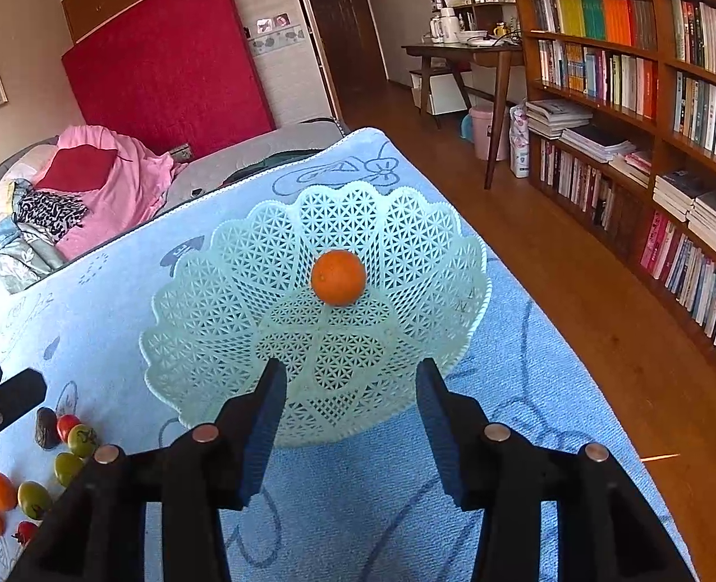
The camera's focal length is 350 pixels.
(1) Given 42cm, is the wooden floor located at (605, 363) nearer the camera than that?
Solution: no
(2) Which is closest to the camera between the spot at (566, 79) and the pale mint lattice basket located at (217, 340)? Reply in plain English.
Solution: Of the pale mint lattice basket located at (217, 340) and the spot at (566, 79), the one nearer the lens is the pale mint lattice basket located at (217, 340).
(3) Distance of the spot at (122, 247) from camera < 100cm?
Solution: yes
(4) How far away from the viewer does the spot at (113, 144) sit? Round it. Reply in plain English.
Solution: Measured from the camera, the spot at (113, 144) is 155cm away.
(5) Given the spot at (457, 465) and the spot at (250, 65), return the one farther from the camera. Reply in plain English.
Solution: Of the spot at (457, 465) and the spot at (250, 65), the one with the larger depth is the spot at (250, 65).
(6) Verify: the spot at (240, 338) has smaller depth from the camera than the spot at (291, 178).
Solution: yes
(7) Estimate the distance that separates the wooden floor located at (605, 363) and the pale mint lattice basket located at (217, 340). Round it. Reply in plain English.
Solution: The estimated distance from the pale mint lattice basket located at (217, 340) to the wooden floor located at (605, 363) is 107cm.
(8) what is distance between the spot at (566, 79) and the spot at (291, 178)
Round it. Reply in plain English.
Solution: Going straight from the spot at (566, 79) to the spot at (291, 178) covers 144cm.
